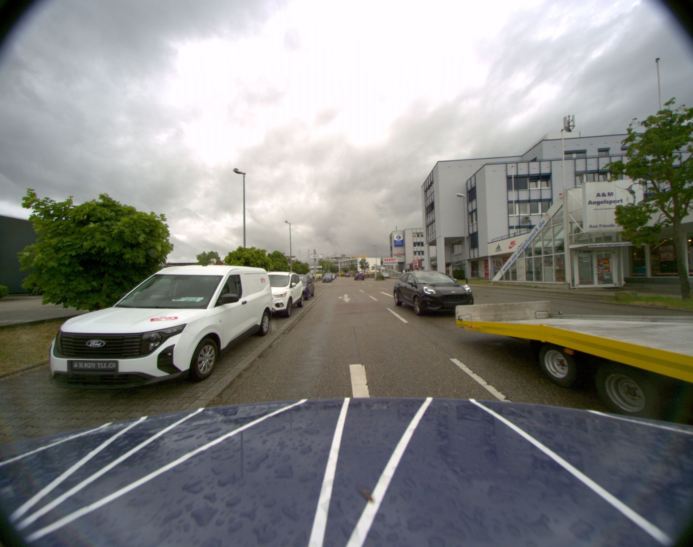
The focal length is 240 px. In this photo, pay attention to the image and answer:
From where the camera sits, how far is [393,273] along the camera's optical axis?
201ft

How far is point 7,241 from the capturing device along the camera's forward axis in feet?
56.7

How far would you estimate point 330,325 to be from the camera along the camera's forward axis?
25.9 feet

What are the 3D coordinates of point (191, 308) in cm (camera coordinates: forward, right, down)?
(417, -268, 56)

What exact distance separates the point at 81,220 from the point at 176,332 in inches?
158

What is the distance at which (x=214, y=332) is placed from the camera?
3899 millimetres

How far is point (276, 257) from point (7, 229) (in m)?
18.6

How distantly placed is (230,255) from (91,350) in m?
11.0

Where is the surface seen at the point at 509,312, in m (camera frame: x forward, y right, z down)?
(5.33, 3.55, 0.80)

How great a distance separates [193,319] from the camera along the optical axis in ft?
12.0

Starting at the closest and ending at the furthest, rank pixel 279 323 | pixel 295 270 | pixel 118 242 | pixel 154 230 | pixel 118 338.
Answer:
pixel 118 338, pixel 118 242, pixel 154 230, pixel 279 323, pixel 295 270

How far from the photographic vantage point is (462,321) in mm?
5343

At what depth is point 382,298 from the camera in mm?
14843

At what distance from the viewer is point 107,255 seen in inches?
201

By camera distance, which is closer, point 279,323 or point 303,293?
point 279,323

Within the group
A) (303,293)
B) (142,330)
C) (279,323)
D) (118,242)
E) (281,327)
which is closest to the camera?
(142,330)

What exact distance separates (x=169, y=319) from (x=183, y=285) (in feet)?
3.20

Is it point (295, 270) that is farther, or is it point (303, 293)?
point (295, 270)

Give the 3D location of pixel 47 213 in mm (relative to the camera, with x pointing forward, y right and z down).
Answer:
(5344, -6586, -1382)

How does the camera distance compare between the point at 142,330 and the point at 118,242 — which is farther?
the point at 118,242

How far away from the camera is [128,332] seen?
10.4 feet

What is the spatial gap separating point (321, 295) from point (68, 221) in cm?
1430

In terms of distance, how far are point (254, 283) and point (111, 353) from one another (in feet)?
10.5
